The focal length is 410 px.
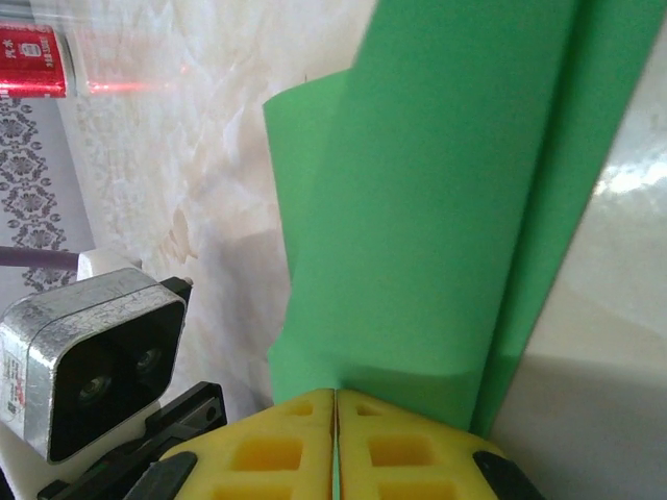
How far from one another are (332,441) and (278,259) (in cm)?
6.3

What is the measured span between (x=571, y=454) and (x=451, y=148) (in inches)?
1.98

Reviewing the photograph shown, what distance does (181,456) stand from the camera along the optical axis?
0.206ft

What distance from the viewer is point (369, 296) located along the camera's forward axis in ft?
0.29

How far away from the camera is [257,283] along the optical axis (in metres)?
0.14

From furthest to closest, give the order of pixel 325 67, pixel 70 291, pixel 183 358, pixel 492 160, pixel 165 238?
1. pixel 183 358
2. pixel 165 238
3. pixel 70 291
4. pixel 325 67
5. pixel 492 160

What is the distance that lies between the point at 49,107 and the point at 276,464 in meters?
0.79

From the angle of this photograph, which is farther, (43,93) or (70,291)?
(43,93)

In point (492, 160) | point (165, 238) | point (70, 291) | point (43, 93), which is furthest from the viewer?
point (43, 93)

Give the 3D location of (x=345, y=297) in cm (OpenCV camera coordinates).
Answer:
(0.3, 1.0, 9.4)

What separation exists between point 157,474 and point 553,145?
72 mm

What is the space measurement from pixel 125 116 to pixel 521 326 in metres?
0.27

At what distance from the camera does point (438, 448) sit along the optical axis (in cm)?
6.6

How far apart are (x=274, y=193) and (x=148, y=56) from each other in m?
0.12

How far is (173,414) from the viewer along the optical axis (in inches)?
6.55

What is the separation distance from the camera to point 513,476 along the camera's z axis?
58 mm

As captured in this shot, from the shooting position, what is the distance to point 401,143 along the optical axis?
0.07 m

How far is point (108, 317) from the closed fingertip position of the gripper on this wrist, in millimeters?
63

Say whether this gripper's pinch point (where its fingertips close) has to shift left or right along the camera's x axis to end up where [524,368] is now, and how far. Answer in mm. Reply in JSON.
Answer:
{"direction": "right", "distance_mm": 30}

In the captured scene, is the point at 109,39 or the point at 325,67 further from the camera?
the point at 109,39

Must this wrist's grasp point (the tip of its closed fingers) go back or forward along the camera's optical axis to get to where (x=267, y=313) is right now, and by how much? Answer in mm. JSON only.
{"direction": "forward", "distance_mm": 49}

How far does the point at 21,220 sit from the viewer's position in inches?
24.90

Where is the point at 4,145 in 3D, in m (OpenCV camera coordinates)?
(-0.508, -0.169, 0.626)

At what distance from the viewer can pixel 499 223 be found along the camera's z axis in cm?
6.3

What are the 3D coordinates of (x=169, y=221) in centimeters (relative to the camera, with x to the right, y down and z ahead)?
(-9.0, -1.8, 22.3)

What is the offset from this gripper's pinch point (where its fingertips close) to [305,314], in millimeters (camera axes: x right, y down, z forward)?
(-8, -20, 13)
